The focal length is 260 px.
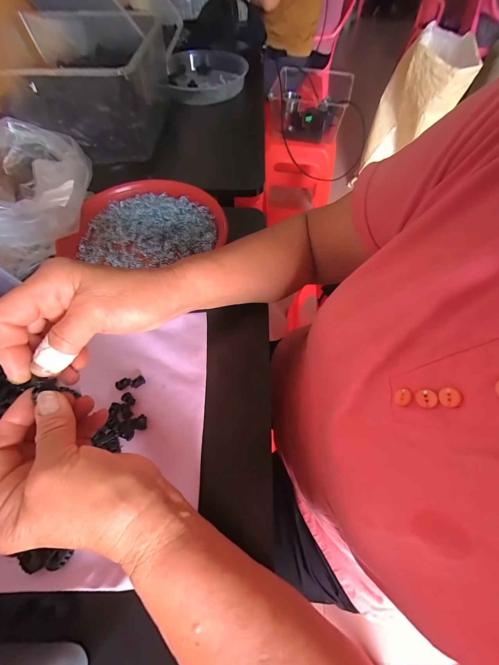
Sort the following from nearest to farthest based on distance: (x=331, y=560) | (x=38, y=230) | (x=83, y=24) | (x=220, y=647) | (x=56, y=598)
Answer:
1. (x=220, y=647)
2. (x=56, y=598)
3. (x=38, y=230)
4. (x=331, y=560)
5. (x=83, y=24)

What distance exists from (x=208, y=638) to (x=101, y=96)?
2.179 feet

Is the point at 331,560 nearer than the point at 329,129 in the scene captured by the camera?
Yes

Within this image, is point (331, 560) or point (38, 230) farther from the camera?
point (331, 560)

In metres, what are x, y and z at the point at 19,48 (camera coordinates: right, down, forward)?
(-0.439, -0.542, 0.492)

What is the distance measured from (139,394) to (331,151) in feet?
4.175

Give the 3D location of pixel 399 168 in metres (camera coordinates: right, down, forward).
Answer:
(0.128, -0.140, 0.220)

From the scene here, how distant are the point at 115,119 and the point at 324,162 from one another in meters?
0.973

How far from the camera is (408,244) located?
0.197m

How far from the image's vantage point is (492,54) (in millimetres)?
1097

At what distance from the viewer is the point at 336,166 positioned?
1273 mm

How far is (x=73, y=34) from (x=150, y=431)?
2.905 feet

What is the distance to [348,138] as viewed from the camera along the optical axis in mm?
1158

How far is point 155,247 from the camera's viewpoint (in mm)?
376

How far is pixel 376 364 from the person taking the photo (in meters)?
0.201

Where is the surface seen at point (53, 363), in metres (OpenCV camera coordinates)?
(-0.142, 0.022, 0.187)

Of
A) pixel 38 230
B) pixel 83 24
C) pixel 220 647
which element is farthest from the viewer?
pixel 83 24

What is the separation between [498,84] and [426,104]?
1.567m

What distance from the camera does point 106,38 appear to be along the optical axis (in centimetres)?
55.5

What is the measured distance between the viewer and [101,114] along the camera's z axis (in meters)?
0.433

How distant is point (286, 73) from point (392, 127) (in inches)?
30.96

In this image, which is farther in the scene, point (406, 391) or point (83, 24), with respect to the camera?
point (83, 24)

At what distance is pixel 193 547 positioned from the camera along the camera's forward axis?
16.7 cm
